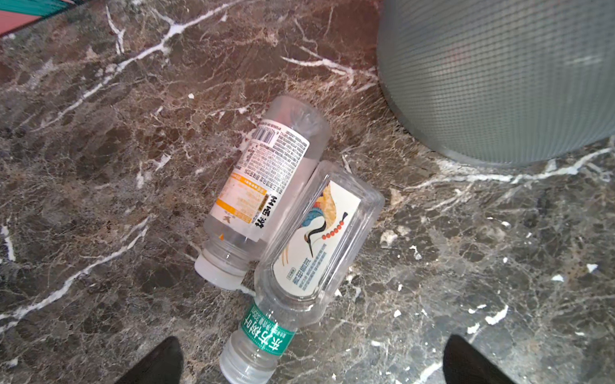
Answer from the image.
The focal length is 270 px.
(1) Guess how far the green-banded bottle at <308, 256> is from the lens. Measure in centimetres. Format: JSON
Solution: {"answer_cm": 18.4}
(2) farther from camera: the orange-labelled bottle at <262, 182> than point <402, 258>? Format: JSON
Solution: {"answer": false}
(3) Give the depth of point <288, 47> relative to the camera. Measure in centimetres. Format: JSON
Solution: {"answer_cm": 29.3}
